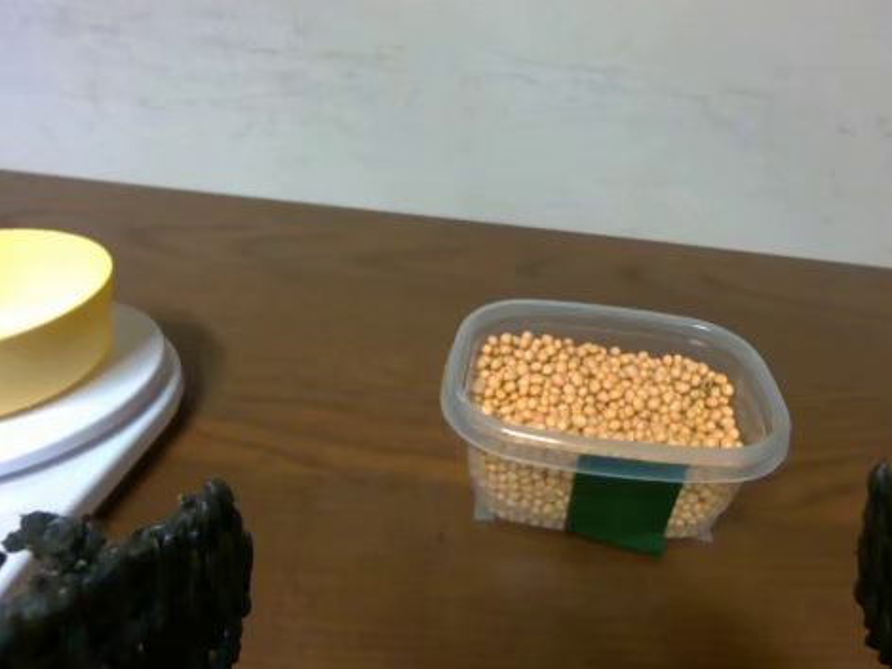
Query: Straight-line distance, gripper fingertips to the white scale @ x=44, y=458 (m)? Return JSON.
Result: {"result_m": 0.275}
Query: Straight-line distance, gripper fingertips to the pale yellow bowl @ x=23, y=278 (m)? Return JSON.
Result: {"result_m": 0.361}
